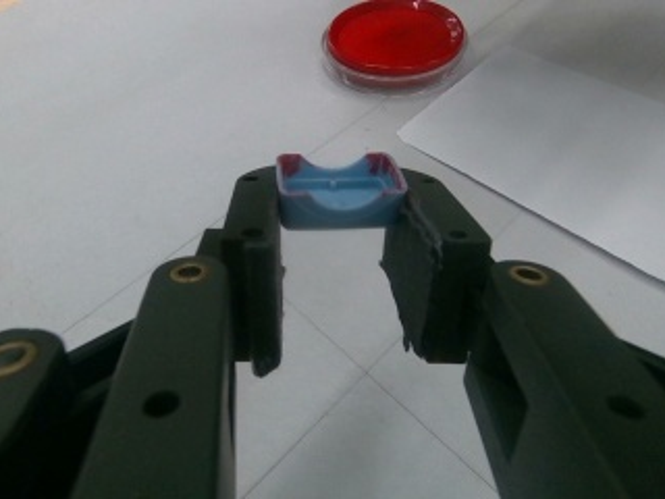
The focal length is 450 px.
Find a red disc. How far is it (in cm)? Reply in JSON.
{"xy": [393, 36], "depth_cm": 24.8}
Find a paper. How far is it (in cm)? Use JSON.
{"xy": [622, 167], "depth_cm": 19.3}
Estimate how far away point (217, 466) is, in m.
0.046
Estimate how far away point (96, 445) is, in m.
0.048
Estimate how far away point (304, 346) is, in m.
0.156
